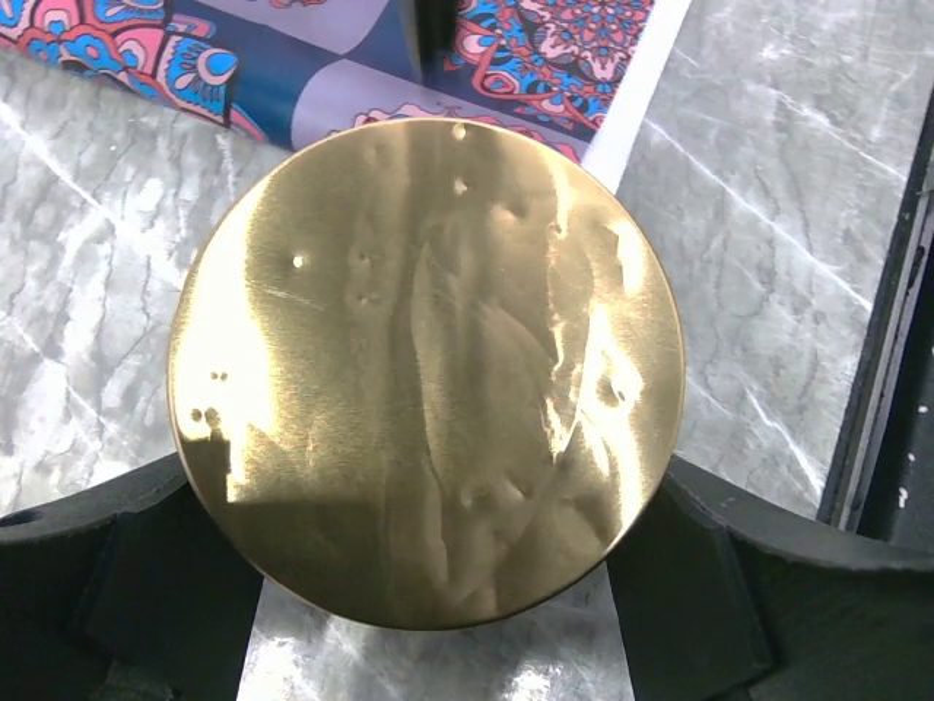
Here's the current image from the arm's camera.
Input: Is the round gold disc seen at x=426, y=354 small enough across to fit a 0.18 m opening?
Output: Yes
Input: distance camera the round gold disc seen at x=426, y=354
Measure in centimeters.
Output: 8.8
